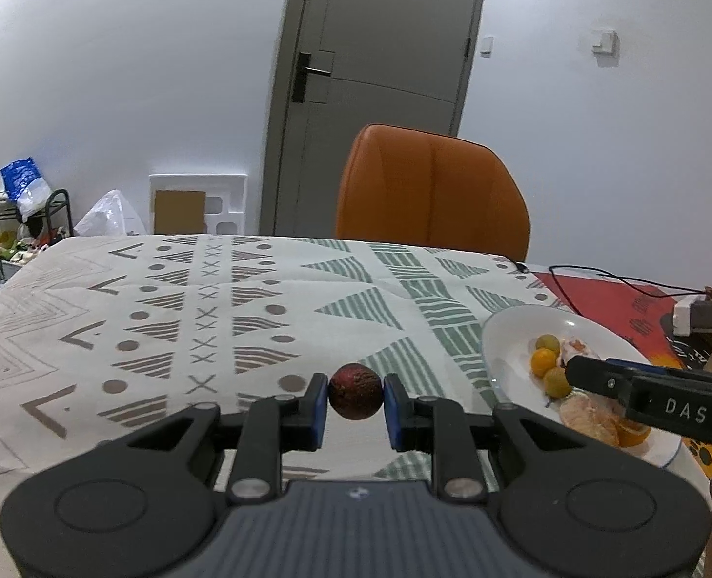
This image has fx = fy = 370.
> So how far away from us is the patterned cloth seen at <245, 302> in this picture? A rough figure will do.
321 mm
> What's the z-distance of the orange chair seen at <433, 195> from the camera? A rough figure will do.
780 mm
> Identify whichever of the bench seen at <118, 312> and the grey door seen at <376, 97> lies farther from the camera.
the grey door
> Work out how much farther the white plate seen at <508, 327> lies from the camera than the small dark red fruit seen at <356, 398> does. A rough figure will do.
173 mm
> How do the point at <87, 384> and the point at <139, 276> compare, which is closer to the camera?
the point at <87, 384>
> does the camera sit more than 2000 mm from the point at <536, 208>
no
> How far is the point at <629, 257> from where the picture was taken? A rough figure will do.
763 mm
